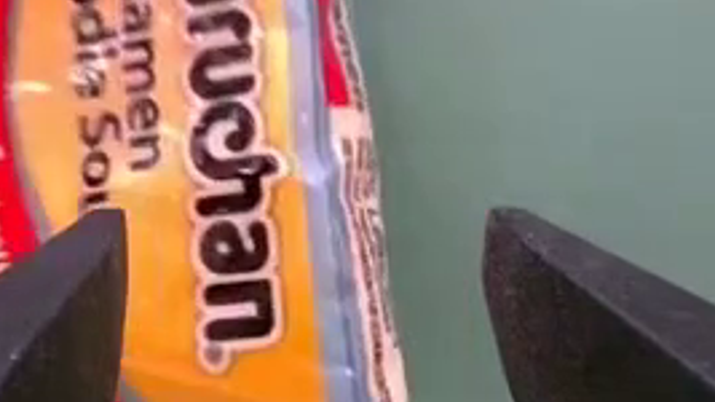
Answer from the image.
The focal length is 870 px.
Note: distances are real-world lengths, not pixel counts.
* **the point at <295, 304> to the point at <389, 108> straight line:** 0.051 metres
* **farther one between the point at <178, 231> and the point at <28, 282>:** the point at <178, 231>
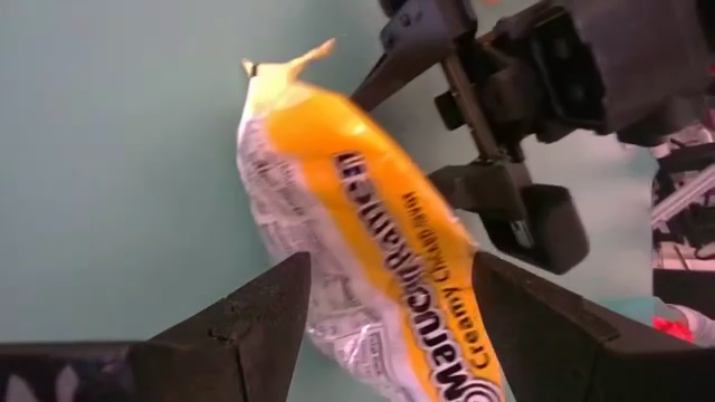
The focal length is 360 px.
* **the point at <514, 75> to the point at <145, 258> straight line:** 0.154 metres
* **farther one between the point at <314, 64> and the point at <514, 75>:** the point at <314, 64>
